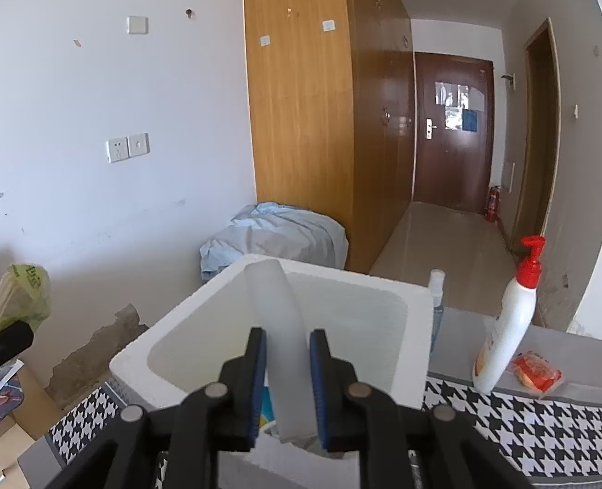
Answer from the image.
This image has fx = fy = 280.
**Depth to point (336, 481), please.**
~0.08 meters.

**What's the z-distance of point (458, 231) from the camera?**
~2.65 meters.

**What depth would a depth sensor at the camera report for point (460, 138)?**
~2.94 meters.

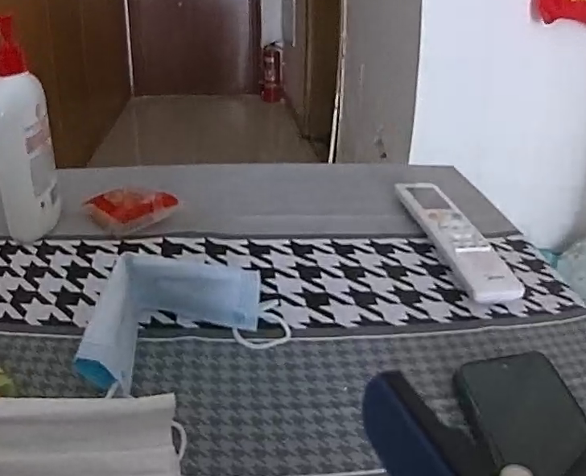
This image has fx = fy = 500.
**Depth to point (22, 449), please.**
~0.19 meters.

**What's the z-distance of point (567, 291) from the camera?**
~0.39 meters.

**What depth would a depth sensor at the camera report for point (1, 214)?**
~0.43 meters.

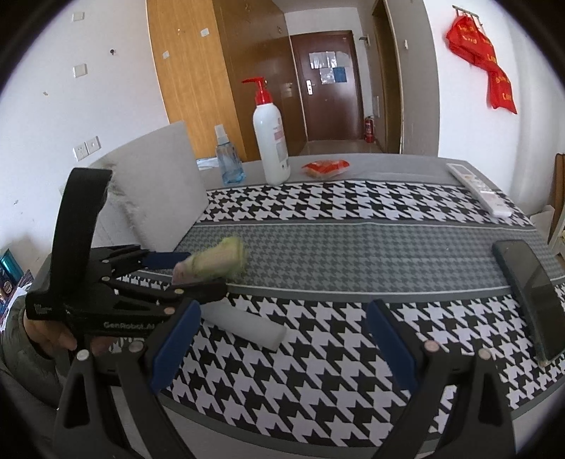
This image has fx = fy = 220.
**Depth to point (266, 150), please.**
~0.34 meters.

**What's the z-distance of point (348, 102) from the camera?**
~2.95 meters.

**What depth would a depth sensor at the camera report for point (360, 296)?**
~0.17 meters.

